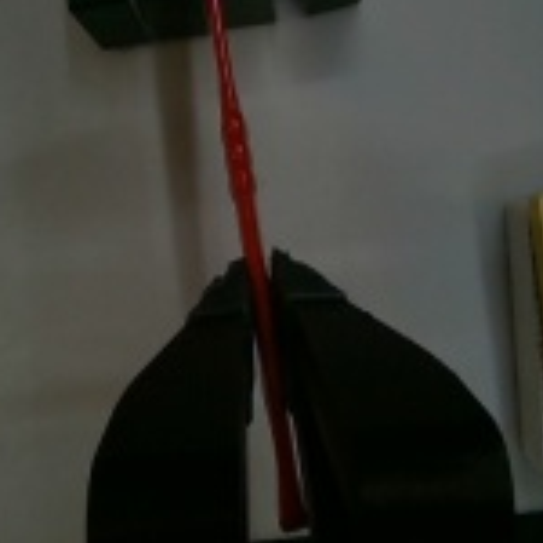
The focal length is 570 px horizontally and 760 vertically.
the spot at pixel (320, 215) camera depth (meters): 0.205
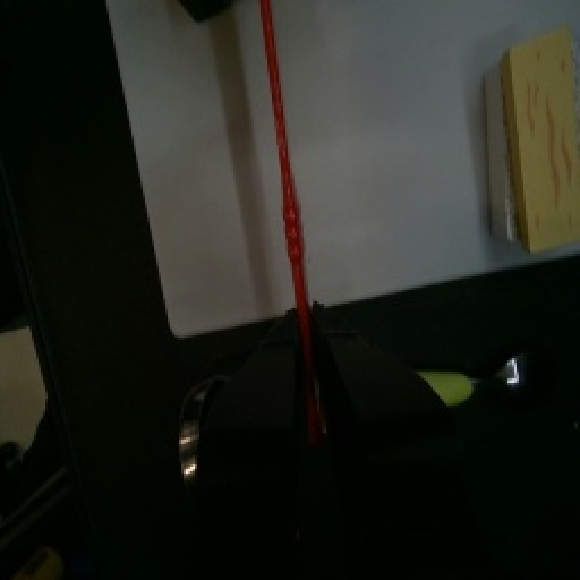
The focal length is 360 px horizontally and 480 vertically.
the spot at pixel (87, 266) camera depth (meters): 0.241
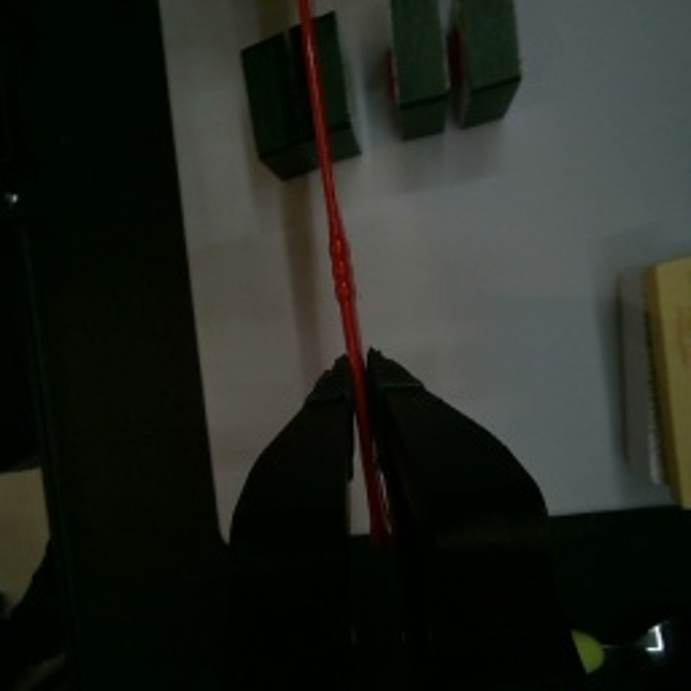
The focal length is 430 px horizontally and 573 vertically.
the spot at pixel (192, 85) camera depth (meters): 0.217
